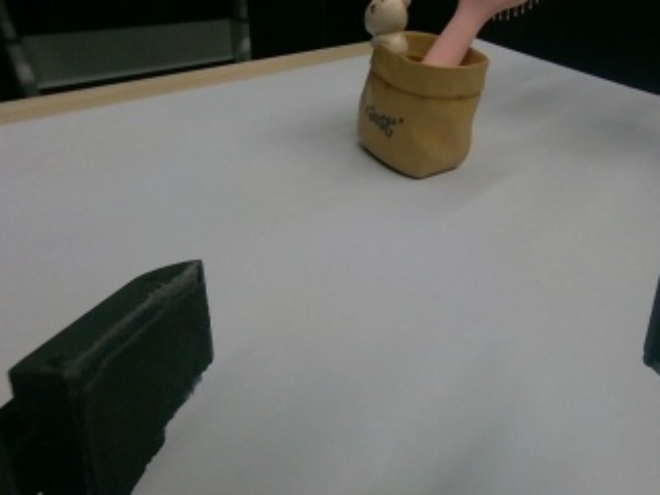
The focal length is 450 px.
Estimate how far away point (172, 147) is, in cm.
30.5
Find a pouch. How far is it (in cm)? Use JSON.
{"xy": [419, 97], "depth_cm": 27.5}
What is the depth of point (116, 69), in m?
1.53
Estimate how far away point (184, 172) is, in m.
0.28
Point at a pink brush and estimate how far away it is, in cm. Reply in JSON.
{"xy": [446, 44], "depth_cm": 29.1}
